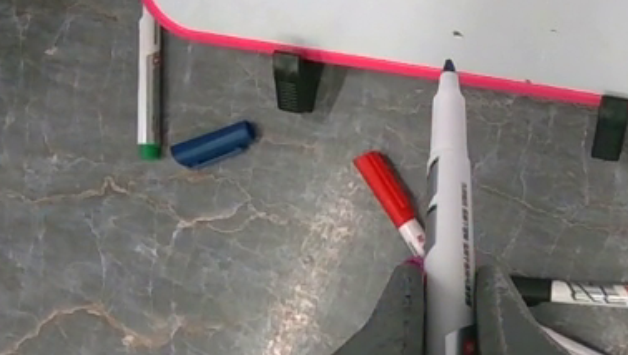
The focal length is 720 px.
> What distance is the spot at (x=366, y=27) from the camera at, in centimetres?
Approximately 33.0 centimetres.
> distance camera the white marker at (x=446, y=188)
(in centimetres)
15.1 centimetres, roughly.
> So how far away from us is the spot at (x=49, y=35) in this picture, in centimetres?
42.8 centimetres or so.
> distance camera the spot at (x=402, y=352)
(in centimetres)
About 9.0 centimetres from the camera.
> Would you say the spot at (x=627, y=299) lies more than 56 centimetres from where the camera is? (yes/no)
No.
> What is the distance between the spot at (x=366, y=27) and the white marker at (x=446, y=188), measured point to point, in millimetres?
roughly 192 millimetres
